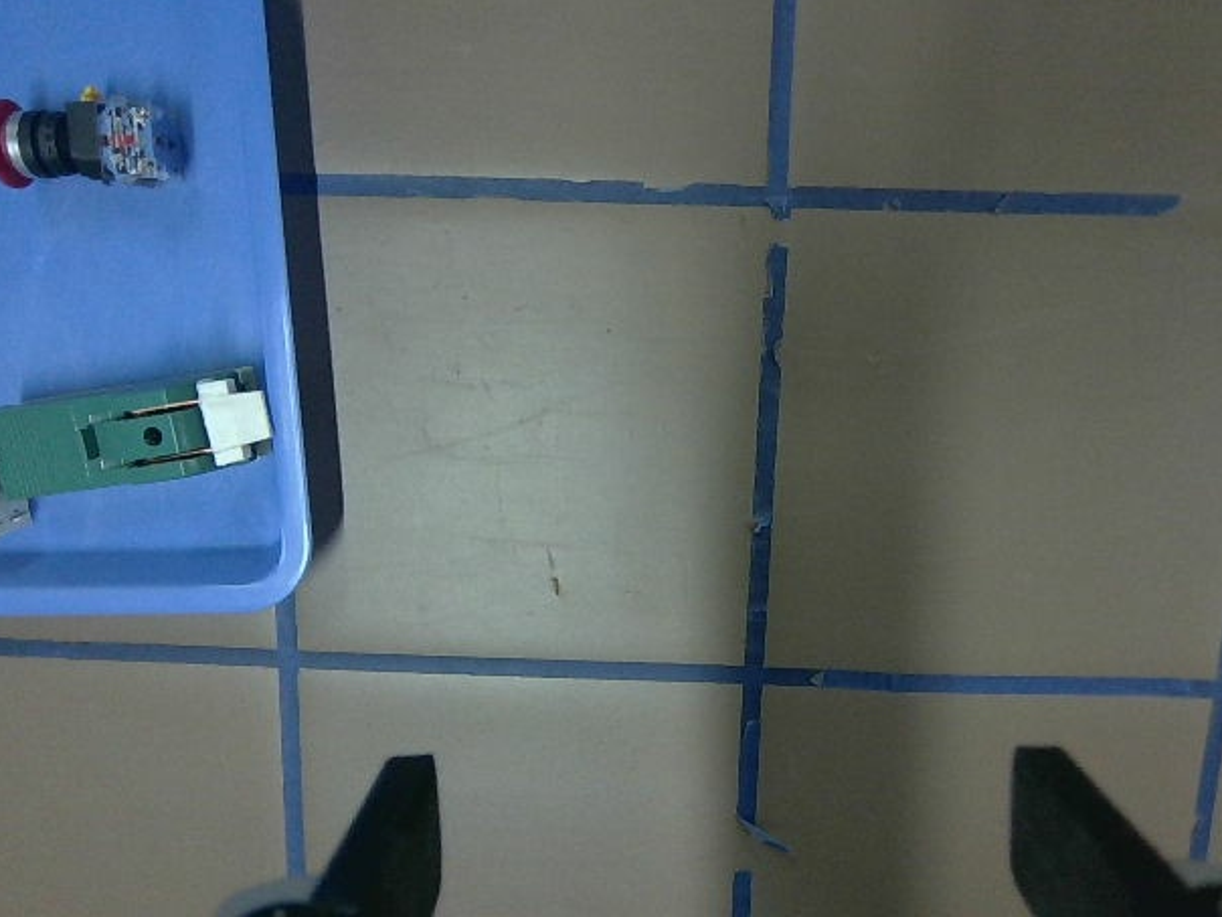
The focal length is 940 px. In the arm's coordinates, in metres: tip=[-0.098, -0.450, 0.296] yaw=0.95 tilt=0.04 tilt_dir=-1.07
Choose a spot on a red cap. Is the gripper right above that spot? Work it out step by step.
Red cap: at (3, 108)
Spot straight below the gripper: (684, 461)
Gap right in the image ~ -0.298 m
Gap up in the image ~ 0.169 m
Image right, in the arm's axes = (cos(yaw), sin(yaw)) = (cos(0.95), sin(0.95)) = (0.582, 0.813)
Image up, in the arm's axes = (-sin(yaw), cos(yaw)) = (-0.813, 0.582)
Move = gap right * image right + gap up * image up = -0.298 * (0.582, 0.813) + 0.169 * (-0.813, 0.582) = (-0.311, -0.144) m
Goal = tip + move = (-0.098, -0.450) + (-0.311, -0.144) = (-0.409, -0.594) m
Distance to move = sqrt((-0.311)**2 + (-0.144)**2) = 0.343 m
Lined up (within 0.02 m)? 0.343 >= 0.02, so no
